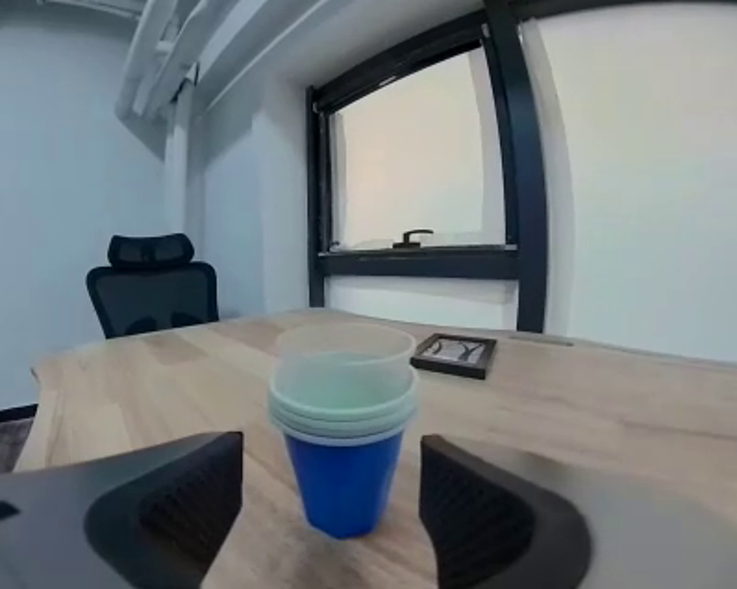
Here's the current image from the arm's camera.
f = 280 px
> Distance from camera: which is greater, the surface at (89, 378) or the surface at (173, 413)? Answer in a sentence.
Of the surface at (89, 378) and the surface at (173, 413), the camera is farther from the surface at (89, 378).
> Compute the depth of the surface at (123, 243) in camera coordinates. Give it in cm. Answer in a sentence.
Looking through the camera, the surface at (123, 243) is about 85.0 centimeters away.
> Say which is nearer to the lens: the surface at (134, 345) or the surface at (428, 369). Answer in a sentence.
When the surface at (134, 345) and the surface at (428, 369) are compared by distance to the camera, the closer is the surface at (428, 369).
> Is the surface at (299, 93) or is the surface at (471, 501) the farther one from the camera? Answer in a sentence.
Given the surface at (299, 93) and the surface at (471, 501), the farther one from the lens is the surface at (299, 93).
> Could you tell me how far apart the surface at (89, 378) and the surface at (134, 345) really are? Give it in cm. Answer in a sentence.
Measured point to point, the surface at (89, 378) and the surface at (134, 345) are 19.0 centimeters apart.
